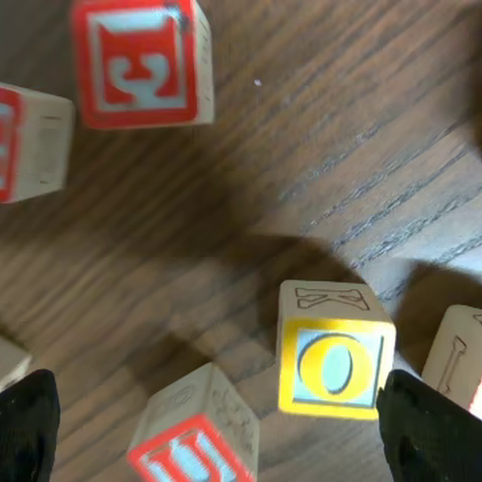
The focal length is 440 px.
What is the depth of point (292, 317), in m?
0.116
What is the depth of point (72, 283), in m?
0.154
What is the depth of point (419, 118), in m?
0.128
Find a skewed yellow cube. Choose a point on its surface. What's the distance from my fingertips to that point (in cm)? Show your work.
Where the fingertips would meet: pixel (210, 395), depth ≈ 9.5 cm
Skewed yellow cube: pixel (335, 327), depth ≈ 11.5 cm
Forward = object depth − fingertip depth = 11.5 − 9.5 = 2.0 cm
Right of the fingertips ≈ 3.3 cm
Down from the fingertips ≈ -1.1 cm
Straight-line distance = √(forward² + right² + down²) = √(2.0² + 3.3² + (-1.1)²) = 4.0 cm
